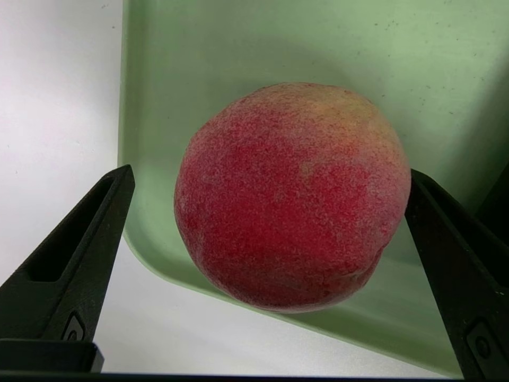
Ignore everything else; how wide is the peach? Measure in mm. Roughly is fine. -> 58 mm
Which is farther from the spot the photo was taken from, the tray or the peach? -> the tray
